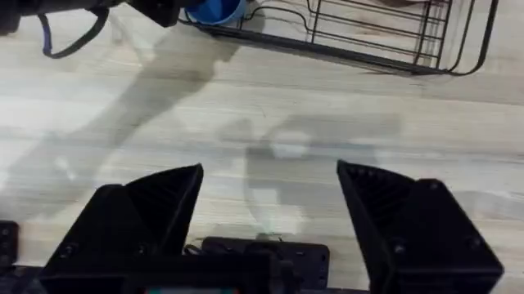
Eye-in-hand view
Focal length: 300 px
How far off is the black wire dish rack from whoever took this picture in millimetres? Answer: 451
